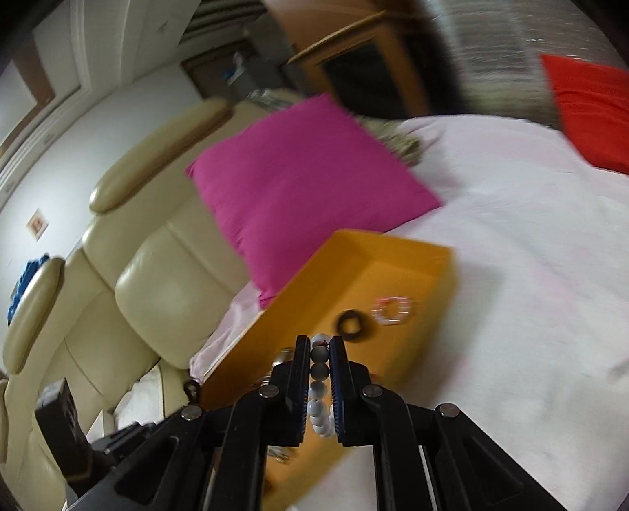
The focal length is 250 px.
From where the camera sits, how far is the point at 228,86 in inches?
147.01

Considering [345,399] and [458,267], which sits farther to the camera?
[458,267]

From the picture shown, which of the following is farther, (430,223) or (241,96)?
(241,96)

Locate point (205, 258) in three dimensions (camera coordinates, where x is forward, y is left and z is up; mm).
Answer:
(480, 223, -4)

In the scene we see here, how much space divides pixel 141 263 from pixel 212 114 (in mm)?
470

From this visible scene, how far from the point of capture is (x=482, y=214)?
1.152ft

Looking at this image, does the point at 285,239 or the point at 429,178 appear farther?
the point at 429,178

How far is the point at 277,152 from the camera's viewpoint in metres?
0.415

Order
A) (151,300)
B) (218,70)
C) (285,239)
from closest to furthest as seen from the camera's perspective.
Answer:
(285,239)
(151,300)
(218,70)

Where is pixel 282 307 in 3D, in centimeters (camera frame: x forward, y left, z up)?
(34.8, 4.5, -7.3)

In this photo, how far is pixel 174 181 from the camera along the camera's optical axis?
0.560m

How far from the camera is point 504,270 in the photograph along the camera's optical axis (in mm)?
252

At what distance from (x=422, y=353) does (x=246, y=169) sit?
1.282ft

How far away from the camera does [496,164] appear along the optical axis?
1.276ft

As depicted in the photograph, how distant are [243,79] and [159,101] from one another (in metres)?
1.496

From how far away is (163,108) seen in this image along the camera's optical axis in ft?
10.259

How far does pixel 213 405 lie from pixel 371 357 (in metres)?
0.237

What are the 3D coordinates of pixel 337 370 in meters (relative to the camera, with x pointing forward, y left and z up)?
(0.088, -0.009, -0.043)

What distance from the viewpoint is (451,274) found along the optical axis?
24.4 centimetres

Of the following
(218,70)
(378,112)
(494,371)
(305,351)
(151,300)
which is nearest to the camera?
(305,351)

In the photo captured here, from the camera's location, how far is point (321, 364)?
11.0cm

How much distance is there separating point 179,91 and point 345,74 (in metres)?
4.127

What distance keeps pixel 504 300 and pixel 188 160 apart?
0.736 metres
